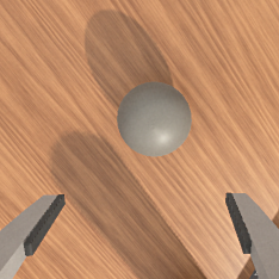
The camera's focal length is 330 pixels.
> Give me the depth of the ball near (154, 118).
Looks like 22.3cm.
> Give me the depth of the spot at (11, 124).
Looks like 29.3cm.
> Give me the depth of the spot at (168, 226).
Looks like 30.3cm.
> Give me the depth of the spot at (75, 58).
Looks like 27.4cm.
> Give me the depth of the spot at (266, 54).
Looks like 25.8cm.
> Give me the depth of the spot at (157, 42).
Looks like 26.5cm.
